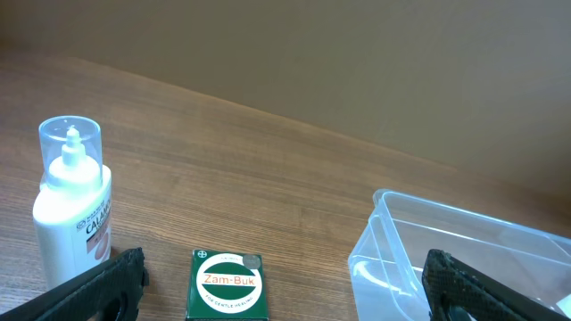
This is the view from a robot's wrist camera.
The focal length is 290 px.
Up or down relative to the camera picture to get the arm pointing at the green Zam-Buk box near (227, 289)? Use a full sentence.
In the wrist camera image, pointing straight at the green Zam-Buk box requires the gripper to move down.

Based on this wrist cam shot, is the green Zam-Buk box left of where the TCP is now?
yes

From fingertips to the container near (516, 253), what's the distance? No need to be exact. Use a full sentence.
Measured at the fingertips, my distance to the container near (516, 253) is 38 centimeters.

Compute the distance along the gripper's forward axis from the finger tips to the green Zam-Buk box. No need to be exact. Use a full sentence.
In the pointing direction, the distance still to close between the jaws and the green Zam-Buk box is 10 centimeters.

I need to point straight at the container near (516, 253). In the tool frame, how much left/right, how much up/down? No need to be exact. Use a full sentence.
To line the gripper up with the container near (516, 253) in its own frame, it should move 28 centimeters to the right and 18 centimeters down.

